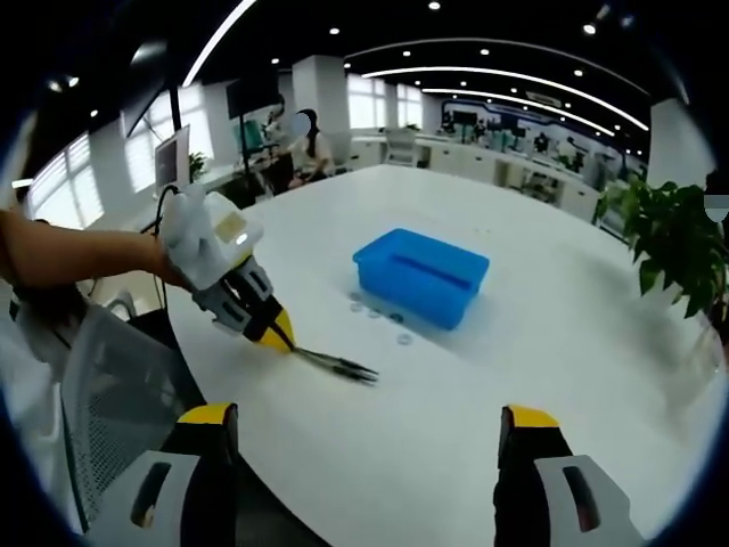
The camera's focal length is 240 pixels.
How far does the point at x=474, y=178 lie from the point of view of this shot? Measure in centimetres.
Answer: 224.0 cm.
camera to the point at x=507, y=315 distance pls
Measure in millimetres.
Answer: 304 mm.
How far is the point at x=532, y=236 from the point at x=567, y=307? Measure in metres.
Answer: 0.266 m.
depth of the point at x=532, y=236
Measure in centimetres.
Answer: 49.6 cm.
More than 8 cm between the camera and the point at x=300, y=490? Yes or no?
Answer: Yes.
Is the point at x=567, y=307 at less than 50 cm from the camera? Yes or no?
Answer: Yes.
